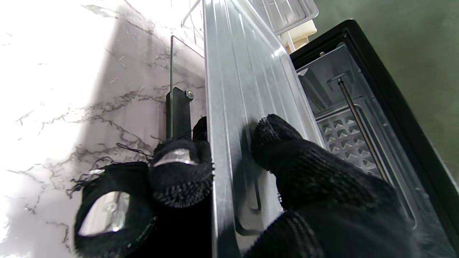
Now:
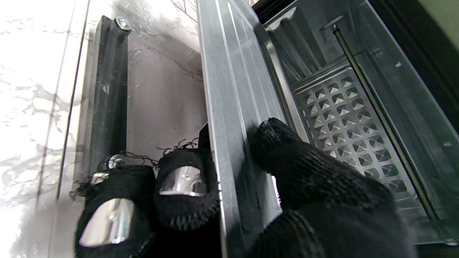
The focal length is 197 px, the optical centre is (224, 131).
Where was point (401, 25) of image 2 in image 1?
[385, 101]
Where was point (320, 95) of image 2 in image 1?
[327, 129]
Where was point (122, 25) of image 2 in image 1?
[189, 96]
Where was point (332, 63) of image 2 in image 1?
[337, 103]
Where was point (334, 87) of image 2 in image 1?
[338, 123]
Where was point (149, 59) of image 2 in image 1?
[195, 108]
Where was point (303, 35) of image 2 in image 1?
[313, 85]
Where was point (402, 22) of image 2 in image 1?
[385, 99]
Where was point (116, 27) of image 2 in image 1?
[183, 96]
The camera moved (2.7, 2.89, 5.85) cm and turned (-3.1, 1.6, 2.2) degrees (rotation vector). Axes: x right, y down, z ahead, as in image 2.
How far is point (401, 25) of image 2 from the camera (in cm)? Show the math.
In image 1: (385, 101)
Lens distortion: small
Corrected for the turn = (385, 101) rotated by (3.1, -1.6, -2.2) degrees = (376, 85)
Shift in y = 85 - 25 = 60 px
Pixels from centre = 85 - 131 = -46 px
Depth = (focal length * move down - pixels from centre * move ahead) / shift = (197 * 2.89 - (-46) * 5.85) / 60 = (569.33 - (-269.1)) / 60 = 838.43 / 60 = 14.0 cm
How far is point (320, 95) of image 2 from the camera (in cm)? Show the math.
In image 1: (327, 129)
Lens distortion: small
Corrected for the turn = (327, 129) rotated by (3.1, -1.6, -2.2) degrees = (320, 115)
Shift in y = 115 - 95 = 20 px
Pixels from centre = 115 - 131 = -16 px
Depth = (focal length * move down - pixels from centre * move ahead) / shift = (197 * 2.89 - (-16) * 5.85) / 20 = (569.33 - (-93.6)) / 20 = 662.93 / 20 = 33.1 cm
